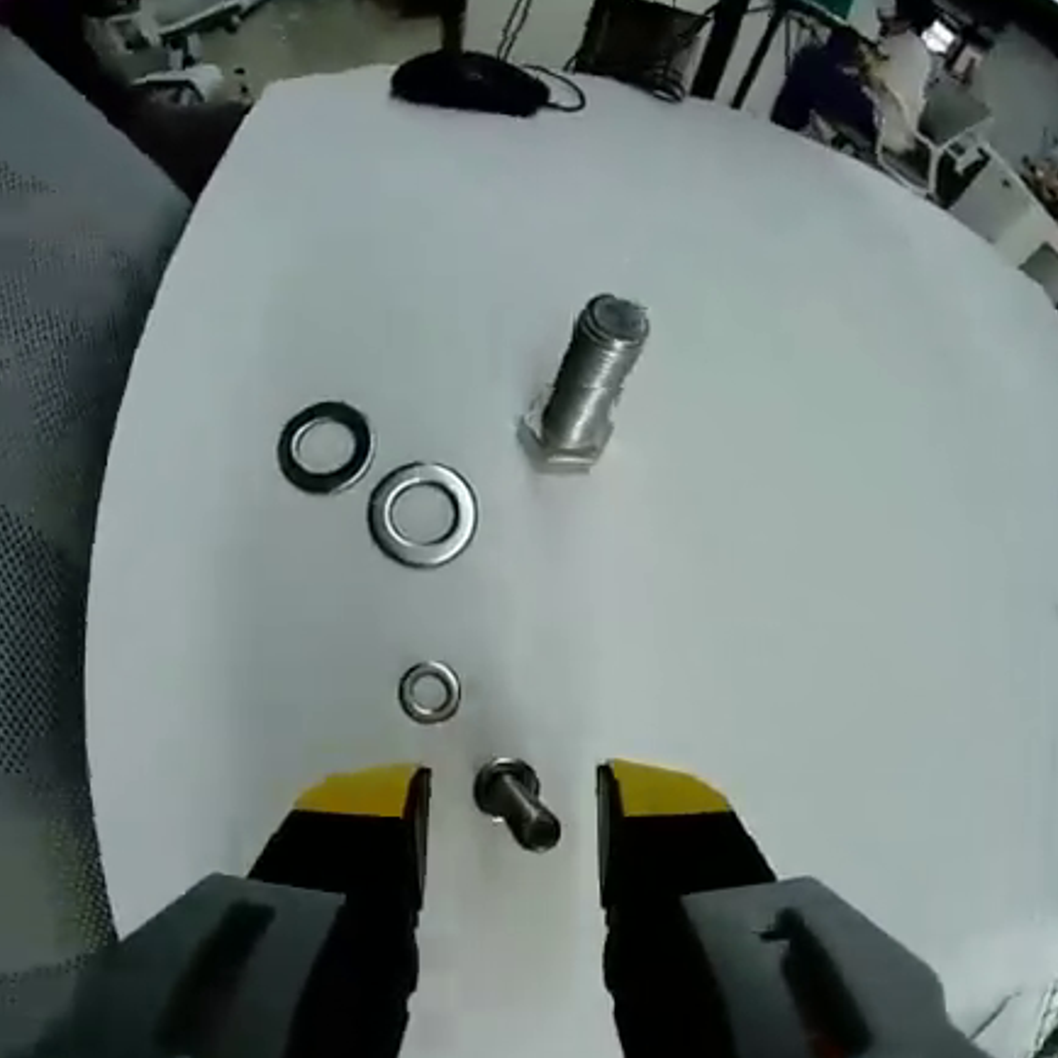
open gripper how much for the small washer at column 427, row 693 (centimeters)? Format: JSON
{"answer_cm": 2.0}
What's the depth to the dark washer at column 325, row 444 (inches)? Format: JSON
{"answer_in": 7.1}
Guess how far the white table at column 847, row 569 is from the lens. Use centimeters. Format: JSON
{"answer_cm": 19.0}
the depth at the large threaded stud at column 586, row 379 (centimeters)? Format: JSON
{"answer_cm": 14.3}
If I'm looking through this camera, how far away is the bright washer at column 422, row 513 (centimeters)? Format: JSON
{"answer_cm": 17.6}
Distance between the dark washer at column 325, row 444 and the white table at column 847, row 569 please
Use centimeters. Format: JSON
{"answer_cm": 22.4}
